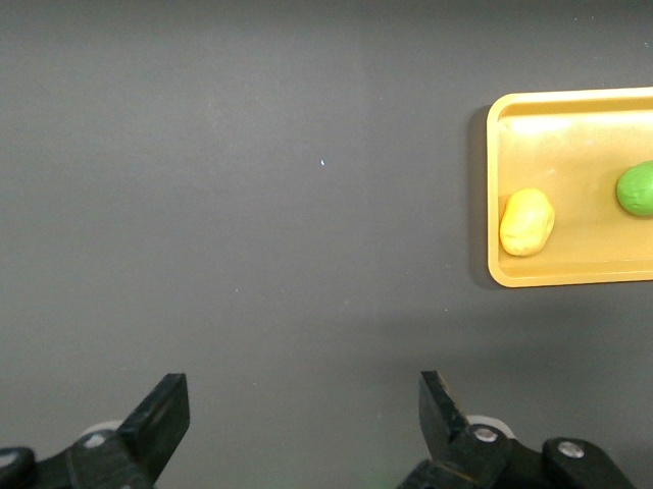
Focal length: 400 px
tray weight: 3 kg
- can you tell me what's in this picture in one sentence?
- a yellow tray holding a yellow fruit-like item and a green one sits on a plain grey surface, with two black gripper fingers at the bottom.
- how far is point x=319, y=161 from the tray @ x=571, y=273 in real life
Round it.
- Looks like 39 centimeters.
- i need the depth for point x=147, y=93
Round it.
- 54 centimeters.
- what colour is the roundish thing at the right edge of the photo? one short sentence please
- it's green.
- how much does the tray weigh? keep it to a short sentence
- the tray weighs 3 kg.
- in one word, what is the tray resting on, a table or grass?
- table
